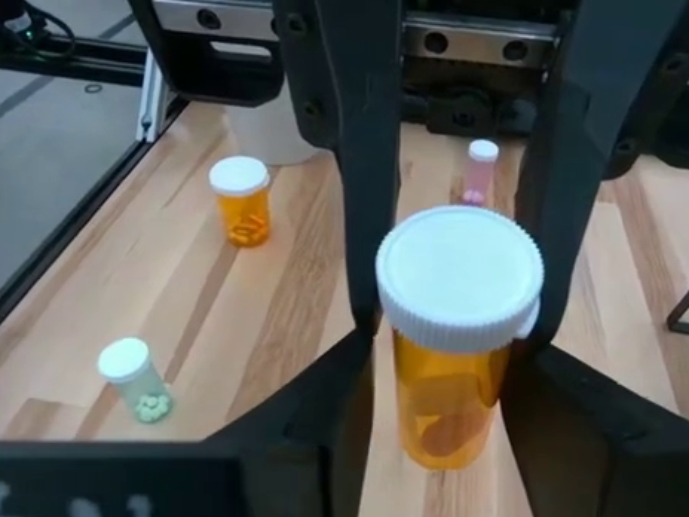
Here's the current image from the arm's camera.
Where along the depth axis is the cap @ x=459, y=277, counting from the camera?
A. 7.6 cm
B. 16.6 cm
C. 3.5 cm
A.

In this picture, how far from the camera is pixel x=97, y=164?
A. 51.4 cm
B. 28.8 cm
A.

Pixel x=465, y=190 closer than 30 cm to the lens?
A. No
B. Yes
A.

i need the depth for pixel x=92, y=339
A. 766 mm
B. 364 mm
B.

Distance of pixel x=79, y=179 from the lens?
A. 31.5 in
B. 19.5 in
B.

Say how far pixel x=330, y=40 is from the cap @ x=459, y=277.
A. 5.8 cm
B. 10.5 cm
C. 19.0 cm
A.

